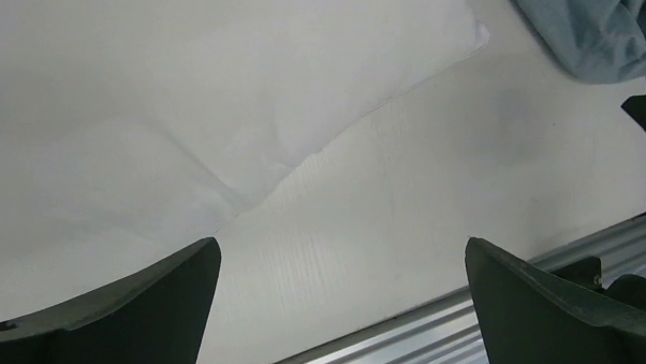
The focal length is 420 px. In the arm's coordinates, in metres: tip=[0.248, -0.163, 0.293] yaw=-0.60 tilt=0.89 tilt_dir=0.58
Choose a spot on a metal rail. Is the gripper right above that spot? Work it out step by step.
Metal rail: pixel (429, 357)
Where the gripper would land: (213, 195)
Offset right in the picture ≈ 0.263 m
Offset up in the picture ≈ -0.216 m
Picture right, in the arm's axes = (cos(yaw), sin(yaw)) = (cos(-0.60), sin(-0.60)) = (0.825, -0.565)
Picture up, in the arm's axes = (-sin(yaw), cos(yaw)) = (0.565, 0.825)
Move = offset right × picture right + offset up × picture up = 0.263 × (0.825, -0.565) + (-0.216) × (0.565, 0.825) = (0.095, -0.327) m
Target = tip + move = (0.248, -0.163) + (0.095, -0.327) = (0.343, -0.490) m
Length of the move = √(0.095² + (-0.327)²) = 0.341 m
Lined up (within 0.02 m)? 0.341 ≥ 0.02, so no
